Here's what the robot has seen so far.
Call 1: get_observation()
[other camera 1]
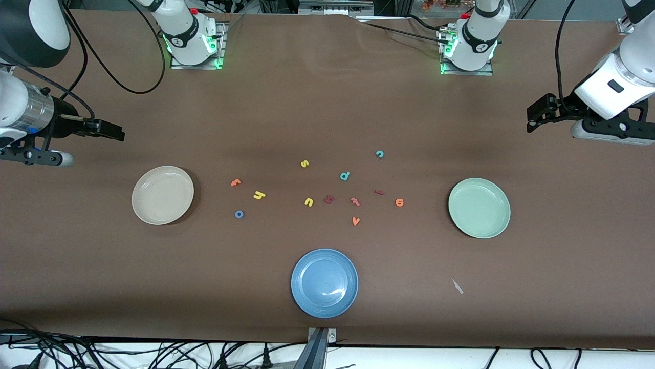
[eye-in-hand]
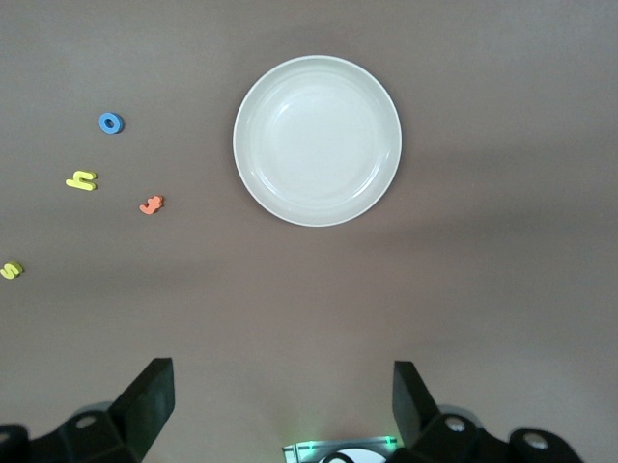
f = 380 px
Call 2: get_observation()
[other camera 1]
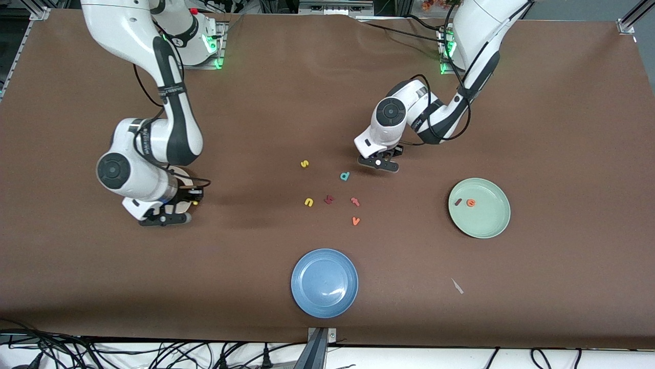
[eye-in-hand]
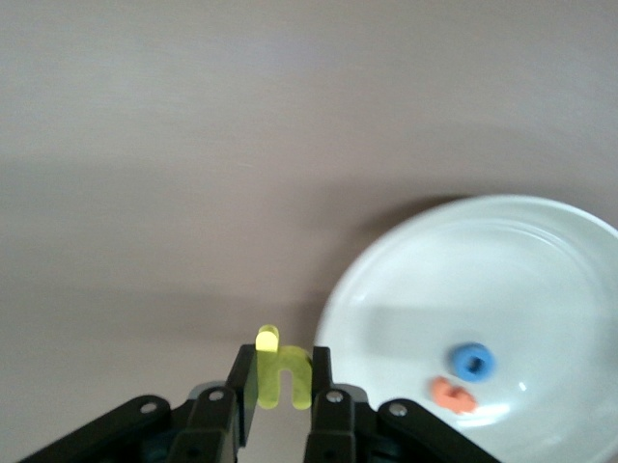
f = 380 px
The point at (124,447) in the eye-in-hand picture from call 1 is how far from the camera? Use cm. ~9.2 cm
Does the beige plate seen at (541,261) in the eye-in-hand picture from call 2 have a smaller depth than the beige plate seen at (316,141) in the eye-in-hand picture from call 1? yes
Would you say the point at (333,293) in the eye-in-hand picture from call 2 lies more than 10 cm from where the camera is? yes
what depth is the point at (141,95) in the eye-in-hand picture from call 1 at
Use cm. ~44.3 cm
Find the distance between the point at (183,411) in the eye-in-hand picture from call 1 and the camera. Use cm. ~61.6 cm
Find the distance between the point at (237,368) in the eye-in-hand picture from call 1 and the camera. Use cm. ~58.4 cm
